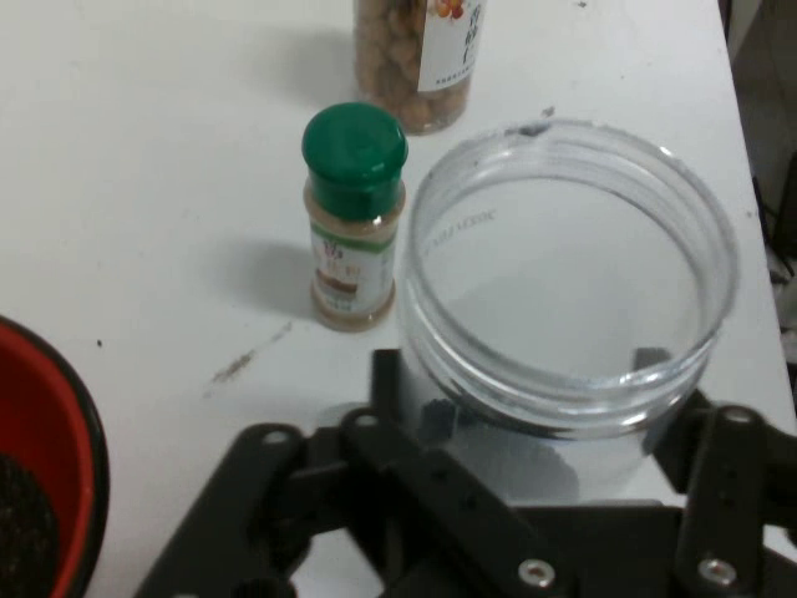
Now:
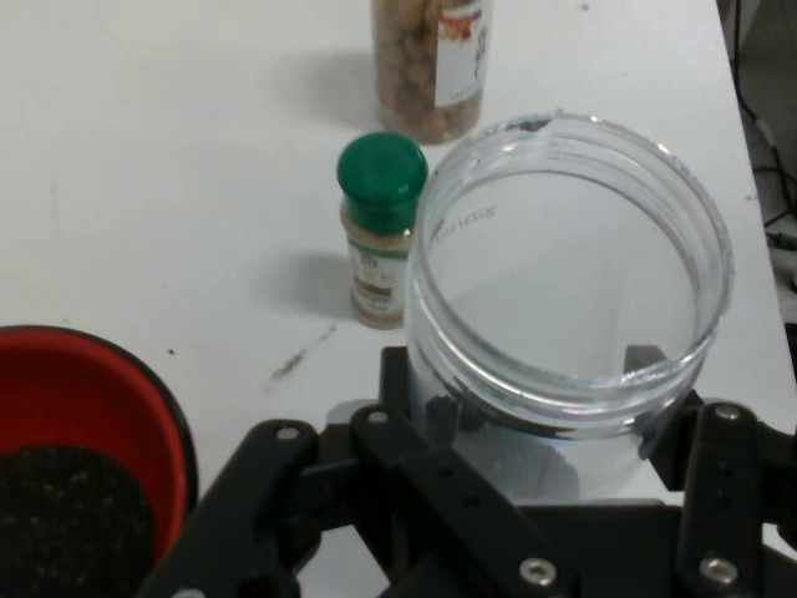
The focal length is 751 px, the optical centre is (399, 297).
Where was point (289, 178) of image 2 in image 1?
[251, 160]
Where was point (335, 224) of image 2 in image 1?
[298, 210]
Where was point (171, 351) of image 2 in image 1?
[99, 343]
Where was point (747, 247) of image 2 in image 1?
[747, 268]
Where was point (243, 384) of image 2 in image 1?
[180, 385]
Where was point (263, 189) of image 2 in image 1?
[221, 170]
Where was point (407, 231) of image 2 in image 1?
[379, 218]
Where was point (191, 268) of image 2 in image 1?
[131, 250]
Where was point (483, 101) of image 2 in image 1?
[471, 90]
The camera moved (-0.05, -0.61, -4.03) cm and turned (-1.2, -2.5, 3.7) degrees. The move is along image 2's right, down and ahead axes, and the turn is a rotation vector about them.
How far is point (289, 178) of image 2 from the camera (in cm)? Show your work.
Same point in image 1: (251, 160)
Lens distortion: small
Without the rotation = (251, 160) rotated by (1.2, 2.5, -3.7) degrees = (275, 154)
Disparity in y = 154 − 178 = -24 px
Pixels from centre = 154 − 297 = -143 px
Depth = (focal length × move down − pixels from centre × move ahead) / disparity = (751 × (-0.61) − (-143) × (-4.03)) / (-24) = (-458.11 − 576.29) / (-24) = -1034.4 / (-24) = 43.1 cm
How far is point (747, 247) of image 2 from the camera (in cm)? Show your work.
Same point in image 1: (747, 268)
Lens distortion: small
Without the rotation = (747, 268) rotated by (1.2, 2.5, -3.7) degrees = (785, 227)
Disparity in x = 785 − 747 = 38 px
Pixels from centre = 785 − 399 = 386 px
Depth = (focal length × move right − pixels from centre × move ahead) / disparity = (751 × (-0.05) − 386 × (-4.03)) / 38 = (-37.55 − (-1555.58)) / 38 = 1518.03 / 38 = 39.9 cm
